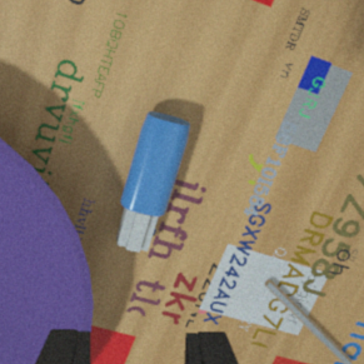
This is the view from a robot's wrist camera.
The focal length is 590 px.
nearest pick (the plug at (151, 178), the surface at (193, 330)): The plug at (151, 178)
the surface at (266, 188) distance from lens: 0.22 m
point-to-point distance the surface at (266, 188)–the plug at (151, 178): 0.05 m
the surface at (163, 350) camera range: 0.24 m
distance camera to the surface at (234, 157): 0.22 m
